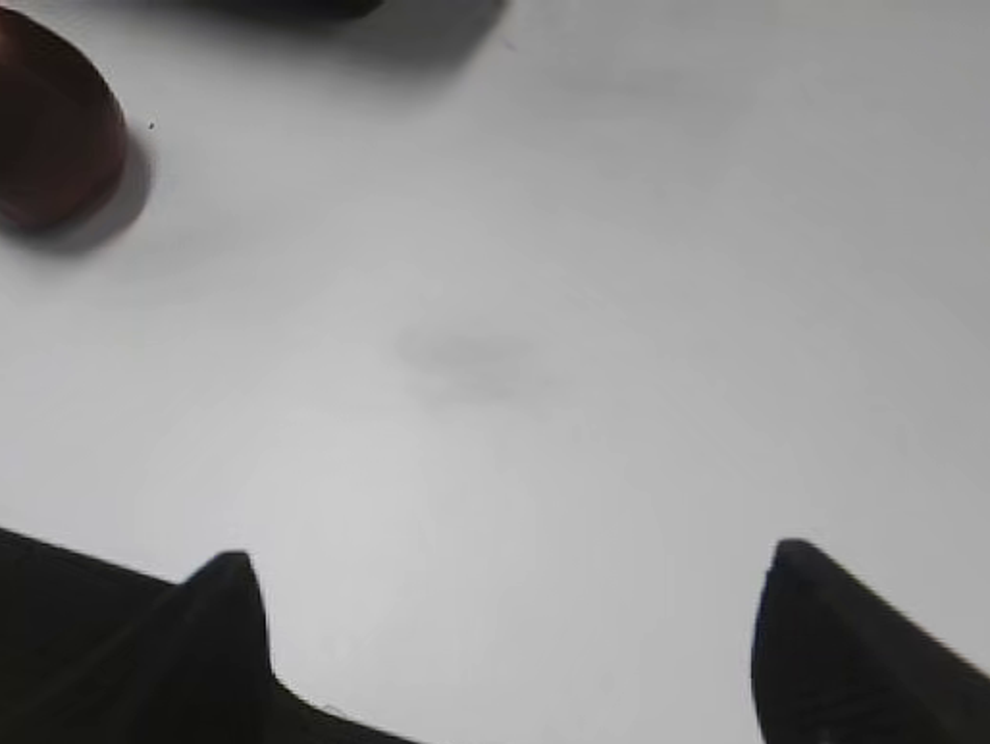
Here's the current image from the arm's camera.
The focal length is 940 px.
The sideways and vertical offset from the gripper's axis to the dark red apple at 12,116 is 0.176 m to the left and 0.033 m up.
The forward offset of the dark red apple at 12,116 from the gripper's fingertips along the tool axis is 0.264 m.
